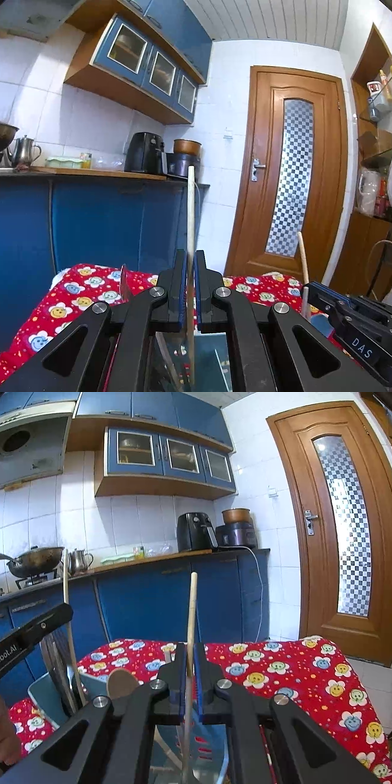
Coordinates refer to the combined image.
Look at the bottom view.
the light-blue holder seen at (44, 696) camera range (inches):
4.7
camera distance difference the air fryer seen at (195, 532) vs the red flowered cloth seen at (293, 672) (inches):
35.8
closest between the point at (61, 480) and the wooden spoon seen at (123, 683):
wooden spoon seen at (123, 683)
